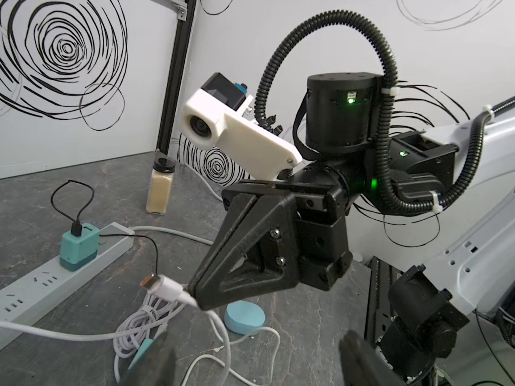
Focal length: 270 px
How far forward until the jaws are level with the power strip at pixel column 28, row 300? I need it in centimetres. Number only.
=> 15.9
Report fingertip-to-teal charger at pixel column 79, row 246 range. I need it in centimetres. Number only.
=> 34.0
to reach the power strip at pixel column 28, row 300 do the jaws go right?
=> No
